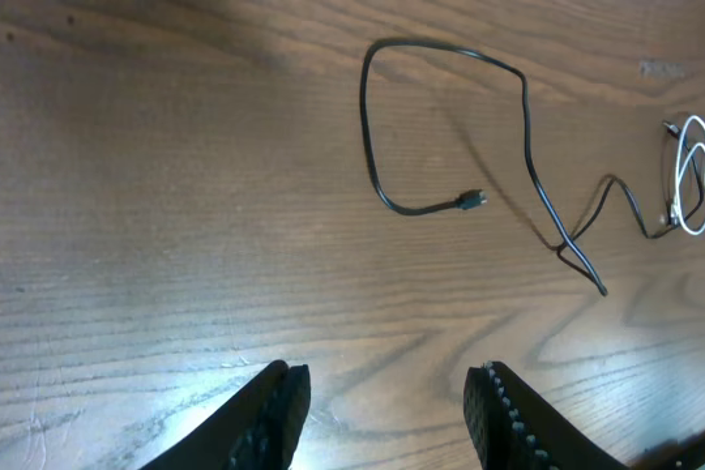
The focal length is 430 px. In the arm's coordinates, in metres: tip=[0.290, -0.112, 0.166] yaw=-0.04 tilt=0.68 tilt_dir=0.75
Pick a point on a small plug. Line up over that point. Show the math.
Small plug: at (470, 200)
Going straight down, the gripper lands at: (237, 294)
Offset right in the image ≈ 0.170 m
Offset up in the image ≈ 0.064 m
Image right, in the arm's axes = (cos(yaw), sin(yaw)) = (cos(-0.04), sin(-0.04)) = (0.999, -0.040)
Image up, in the arm's axes = (-sin(yaw), cos(yaw)) = (0.040, 0.999)
Move = offset right × image right + offset up × image up = 0.170 × (0.999, -0.040) + 0.064 × (0.040, 0.999) = (0.172, 0.057) m
Target = tip + move = (0.290, -0.112) + (0.172, 0.057) = (0.462, -0.055) m
Length of the move = √(0.172² + 0.057²) = 0.181 m
Already lined up (within 0.02 m)? 0.181 ≥ 0.02, so no
